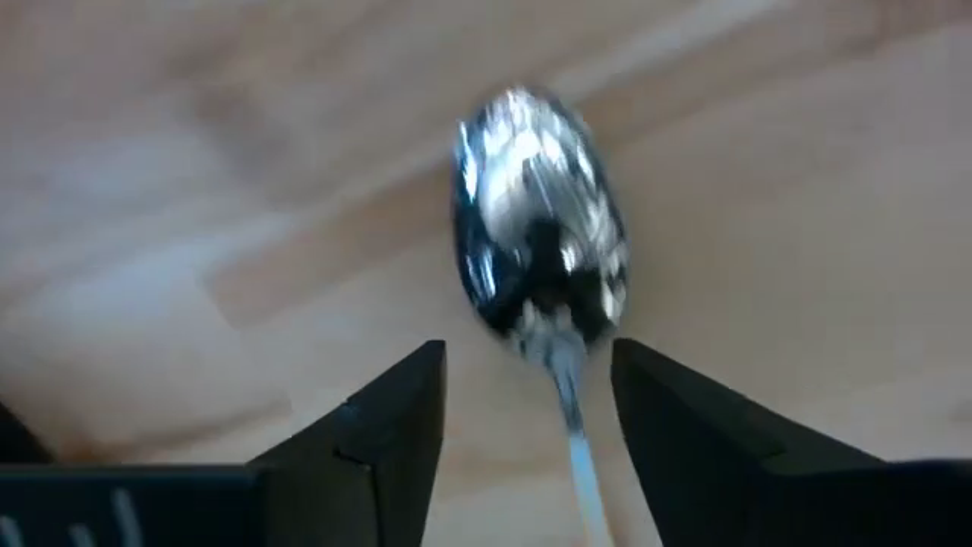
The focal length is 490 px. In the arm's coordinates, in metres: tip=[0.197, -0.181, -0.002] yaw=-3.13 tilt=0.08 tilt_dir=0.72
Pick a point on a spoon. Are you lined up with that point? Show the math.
Spoon: at (541, 245)
Going straight down, the gripper lands at: (534, 363)
Offset right in the picture ~ 0.000 m
Offset up in the picture ~ 0.028 m
Picture right, in the arm's axes = (cos(yaw), sin(yaw)) = (cos(-3.13), sin(-3.13)) = (-1.000, -0.012)
Picture up, in the arm's axes = (-sin(yaw), cos(yaw)) = (0.012, -1.000)
Move = offset right * picture right + offset up * picture up = 0.000 * (-1.000, -0.012) + 0.028 * (0.012, -1.000) = (0.000, -0.028) m
Target = tip + move = (0.197, -0.181) + (0.000, -0.028) = (0.197, -0.209) m
Length of the move = sqrt(0.000**2 + (-0.028)**2) = 0.028 m
Lined up (within 0.02 m)? 0.028 >= 0.02, so no
